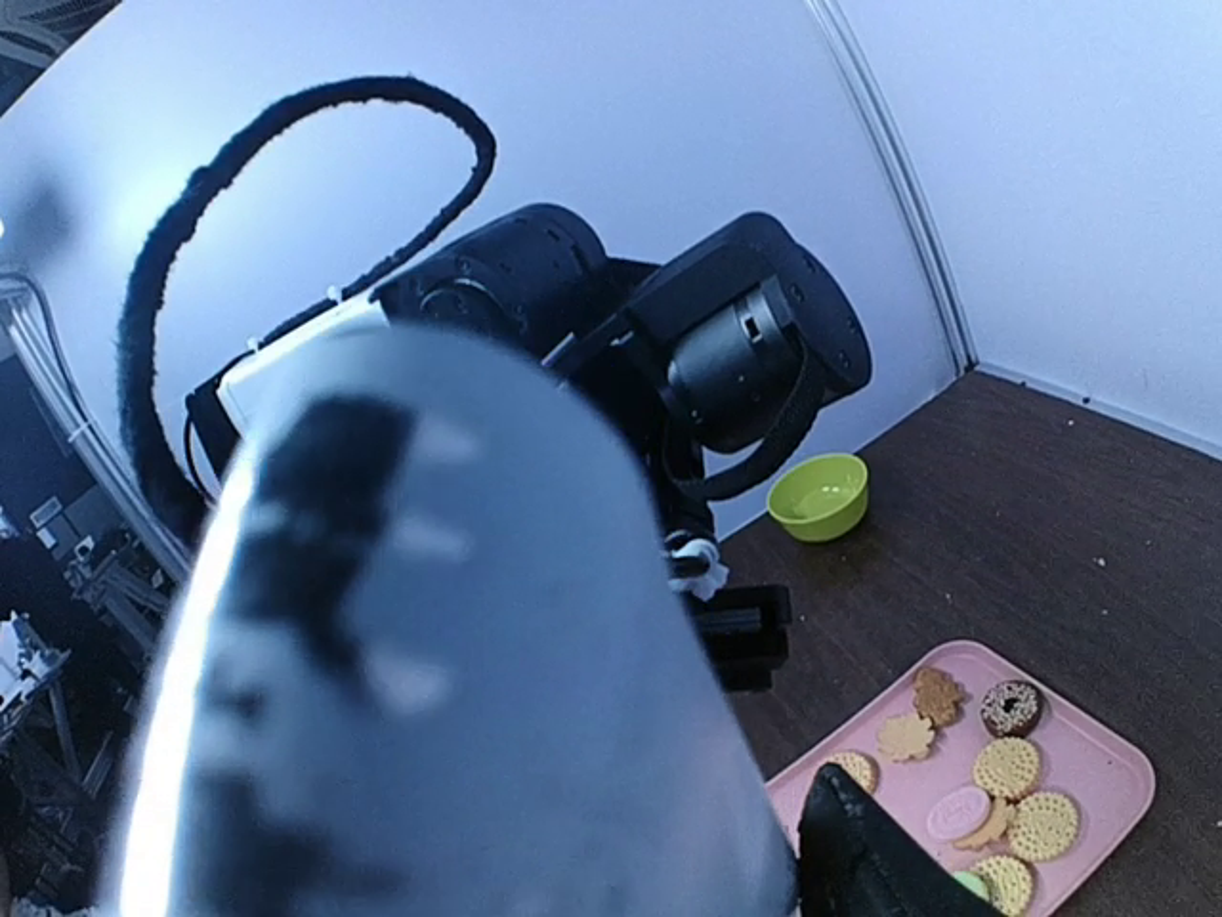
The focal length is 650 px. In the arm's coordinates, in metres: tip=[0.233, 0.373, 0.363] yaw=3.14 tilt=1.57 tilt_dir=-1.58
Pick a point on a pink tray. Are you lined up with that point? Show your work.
Pink tray: pixel (1093, 765)
Going straight down, the gripper lands: below the image
Offset right in the image ≈ 0.172 m
Offset up in the image ≈ 0.141 m
Image right, in the arm's axes = (cos(yaw), sin(yaw)) = (cos(3.14), sin(3.14)) = (-1.000, 0.002)
Image up, in the arm's axes = (-sin(yaw), cos(yaw)) = (-0.002, -1.000)
Move = offset right × image right + offset up × image up = 0.172 × (-1.000, 0.002) + 0.141 × (-0.002, -1.000) = (-0.172, -0.141) m
New position = tip + move = (0.233, 0.373) + (-0.172, -0.141) = (0.061, 0.232) m
Length of the move = √((-0.172)² + (-0.141)²) = 0.222 m
Lined up (within 0.02 m)? 0.222 ≥ 0.02, so no
